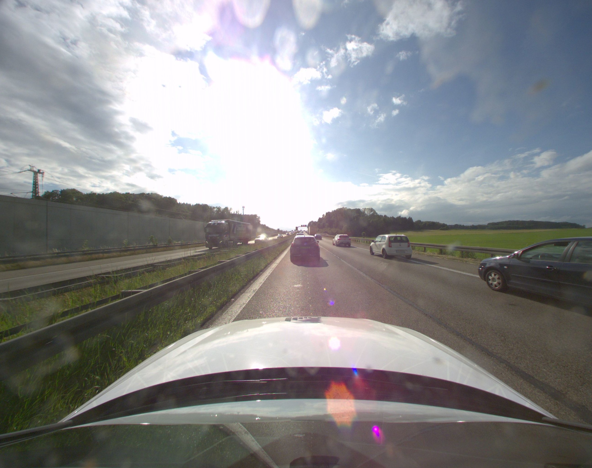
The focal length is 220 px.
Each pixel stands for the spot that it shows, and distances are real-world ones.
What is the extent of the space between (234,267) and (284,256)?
24.6 ft

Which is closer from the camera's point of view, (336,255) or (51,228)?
(336,255)

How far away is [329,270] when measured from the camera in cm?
935

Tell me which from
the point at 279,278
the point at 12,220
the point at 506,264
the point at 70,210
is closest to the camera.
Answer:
the point at 506,264

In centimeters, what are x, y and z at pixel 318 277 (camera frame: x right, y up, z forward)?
(64, -156, 785)

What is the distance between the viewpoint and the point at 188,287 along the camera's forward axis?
4.52 meters

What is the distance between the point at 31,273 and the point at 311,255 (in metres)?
15.5

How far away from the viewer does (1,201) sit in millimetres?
18549

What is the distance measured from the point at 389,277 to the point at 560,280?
13.0ft

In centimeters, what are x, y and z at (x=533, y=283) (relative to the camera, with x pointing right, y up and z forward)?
(512, -109, 486)

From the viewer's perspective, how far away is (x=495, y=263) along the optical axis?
5878 millimetres

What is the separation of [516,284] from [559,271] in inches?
38.6

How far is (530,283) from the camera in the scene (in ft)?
16.1

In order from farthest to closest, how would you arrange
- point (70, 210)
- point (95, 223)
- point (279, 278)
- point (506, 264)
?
point (95, 223)
point (70, 210)
point (279, 278)
point (506, 264)

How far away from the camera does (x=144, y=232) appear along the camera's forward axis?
35.4m

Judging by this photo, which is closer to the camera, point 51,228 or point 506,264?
point 506,264

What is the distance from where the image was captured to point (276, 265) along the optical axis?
11061 mm

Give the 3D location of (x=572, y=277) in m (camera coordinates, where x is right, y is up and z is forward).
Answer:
(5.13, -0.84, 4.18)

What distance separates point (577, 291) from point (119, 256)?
29864 mm

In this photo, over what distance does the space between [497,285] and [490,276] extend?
0.94ft

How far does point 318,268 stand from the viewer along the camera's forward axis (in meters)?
9.91

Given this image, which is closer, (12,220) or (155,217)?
(12,220)

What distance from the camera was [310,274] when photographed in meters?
8.53
